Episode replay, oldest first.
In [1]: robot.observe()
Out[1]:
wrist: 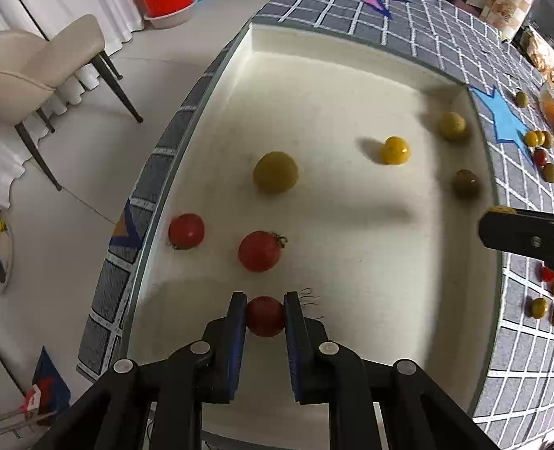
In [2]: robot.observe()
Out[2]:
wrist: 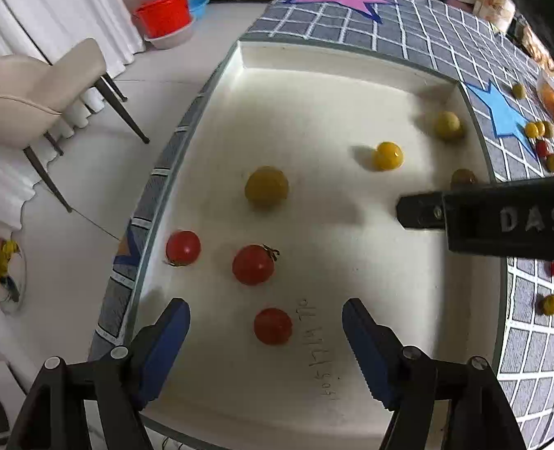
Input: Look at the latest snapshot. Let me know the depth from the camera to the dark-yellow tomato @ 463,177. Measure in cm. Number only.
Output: 14.7
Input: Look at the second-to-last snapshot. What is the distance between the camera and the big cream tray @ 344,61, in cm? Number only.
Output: 19.1
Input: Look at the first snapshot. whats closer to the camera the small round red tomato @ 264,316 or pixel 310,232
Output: small round red tomato @ 264,316
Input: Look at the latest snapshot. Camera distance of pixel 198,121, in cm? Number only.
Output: 15.1
